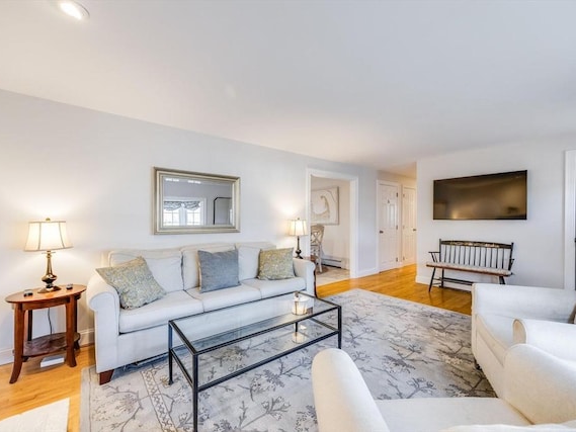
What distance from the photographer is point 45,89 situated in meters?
2.23

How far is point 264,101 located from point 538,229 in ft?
13.6

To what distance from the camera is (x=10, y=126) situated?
2260mm

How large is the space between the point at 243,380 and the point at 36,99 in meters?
3.02

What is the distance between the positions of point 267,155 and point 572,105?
136 inches

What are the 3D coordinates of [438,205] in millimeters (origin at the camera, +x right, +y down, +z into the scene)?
(2678, -179, 4509)

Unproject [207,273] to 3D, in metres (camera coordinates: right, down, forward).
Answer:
(-0.84, 0.60, 2.70)

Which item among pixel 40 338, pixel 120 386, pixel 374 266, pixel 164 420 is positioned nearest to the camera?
pixel 164 420

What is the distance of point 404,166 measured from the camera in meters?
5.30

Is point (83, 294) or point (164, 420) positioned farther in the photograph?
point (83, 294)

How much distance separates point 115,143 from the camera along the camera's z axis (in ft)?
9.05

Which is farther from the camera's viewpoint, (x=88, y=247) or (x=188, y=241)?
(x=188, y=241)

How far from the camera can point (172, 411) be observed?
162 cm

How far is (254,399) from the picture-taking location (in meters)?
1.72

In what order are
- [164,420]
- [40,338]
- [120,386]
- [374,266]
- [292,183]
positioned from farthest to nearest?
[374,266] > [292,183] > [40,338] > [120,386] > [164,420]

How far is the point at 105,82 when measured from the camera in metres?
2.11

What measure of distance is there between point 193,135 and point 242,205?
1.11 metres

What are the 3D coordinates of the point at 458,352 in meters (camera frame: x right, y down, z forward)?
(1.52, 1.22, 2.27)

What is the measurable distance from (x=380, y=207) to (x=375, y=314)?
3.07 metres

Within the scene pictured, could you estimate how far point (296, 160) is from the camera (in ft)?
14.0

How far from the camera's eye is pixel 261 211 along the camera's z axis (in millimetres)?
3877

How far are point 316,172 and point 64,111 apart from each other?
334cm

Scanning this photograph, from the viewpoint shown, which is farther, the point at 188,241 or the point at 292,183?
the point at 292,183
